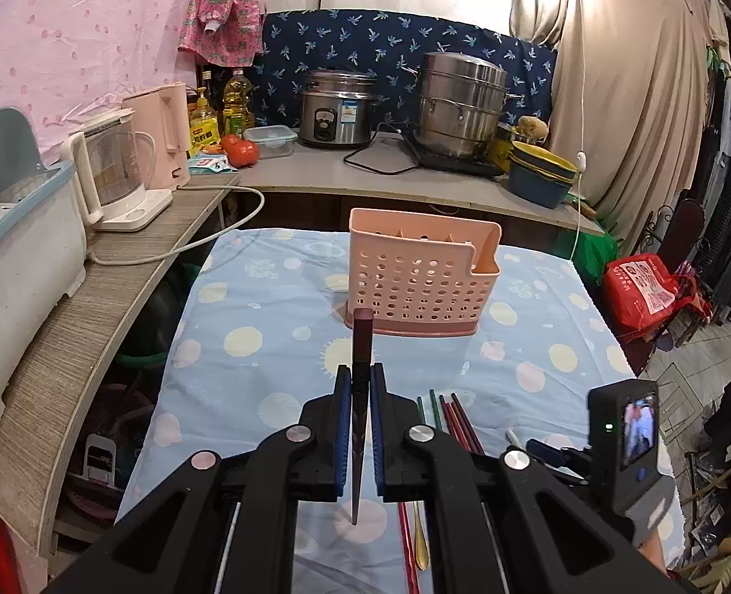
camera distance the point at 506,143 minus the point at 101,191 (centimeters):
53.2
camera distance the pink perforated utensil basket near 423,281 minus the point at 468,457 (centimeters):
28.7
camera distance the point at 315,137 minus the point at 115,226 (centimeters):
44.8
camera distance the point at 158,141 minus the kettle near 116,176 (centimeters):
7.5
camera-to-point at 201,533 distance (centimeters):
4.0
distance from the kettle near 116,176 to the point at 506,143 (centimeters):
112.7
measured distance the point at 115,226 to the pink perforated utensil basket near 423,281 (centimeters):
53.2
